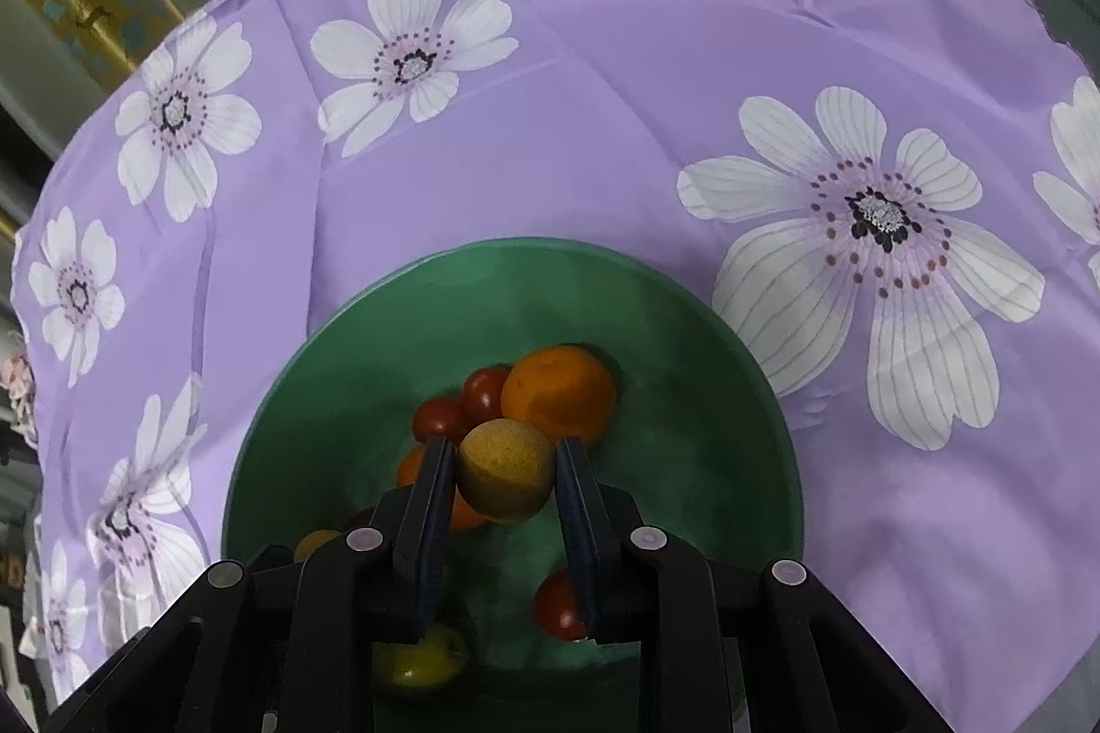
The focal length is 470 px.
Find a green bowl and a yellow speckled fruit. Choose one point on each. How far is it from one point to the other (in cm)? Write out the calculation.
Green bowl: at (737, 356), depth ≈ 11.6 cm
Yellow speckled fruit: at (506, 468), depth ≈ 10.4 cm
Gap in the image plane ≈ 6.7 cm
Depth gap = 11.6 - 10.4 = 1.2 cm
Total distance = sqrt(gap in the image plane^2 + depth gap^2) = sqrt(6.7^2 + 1.2^2) = 6.8 cm
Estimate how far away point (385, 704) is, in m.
0.14
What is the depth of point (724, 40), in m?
0.32
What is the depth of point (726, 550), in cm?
14.2
